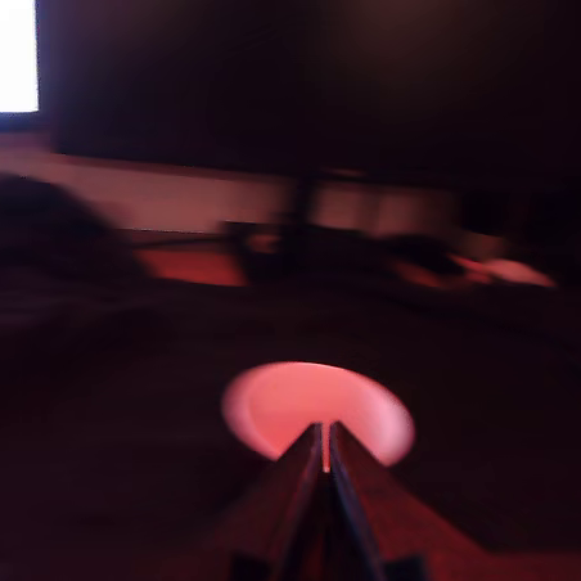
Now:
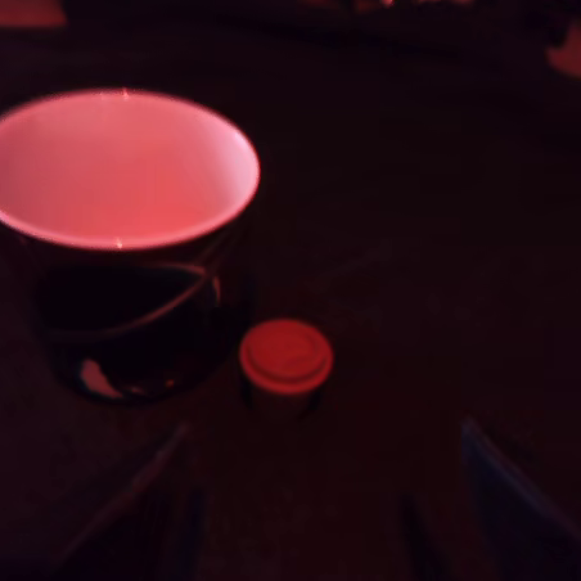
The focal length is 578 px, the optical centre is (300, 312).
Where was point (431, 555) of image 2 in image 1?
out of view
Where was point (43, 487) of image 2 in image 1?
out of view
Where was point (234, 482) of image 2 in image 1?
out of view
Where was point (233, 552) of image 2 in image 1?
out of view
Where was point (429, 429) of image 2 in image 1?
out of view
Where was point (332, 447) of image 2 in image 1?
out of view
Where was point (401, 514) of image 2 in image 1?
out of view
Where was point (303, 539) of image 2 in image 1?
out of view
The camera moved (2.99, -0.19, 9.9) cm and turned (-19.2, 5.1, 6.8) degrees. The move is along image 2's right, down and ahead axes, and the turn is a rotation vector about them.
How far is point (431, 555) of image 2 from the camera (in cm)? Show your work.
In image 1: out of view, so can't triangulate
Depth by eye ≈ 17.6 cm
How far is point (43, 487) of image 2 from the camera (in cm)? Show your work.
In image 1: out of view, so can't triangulate
Depth by eye ≈ 17.7 cm
